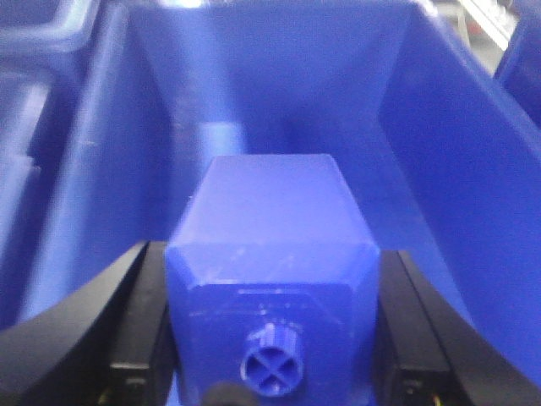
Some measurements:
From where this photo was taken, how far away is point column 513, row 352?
Approx. 34.2 cm.
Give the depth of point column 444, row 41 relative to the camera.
Approx. 42.2 cm.
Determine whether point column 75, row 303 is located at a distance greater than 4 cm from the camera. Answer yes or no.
Yes.
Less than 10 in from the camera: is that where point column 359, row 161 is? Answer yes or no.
No.
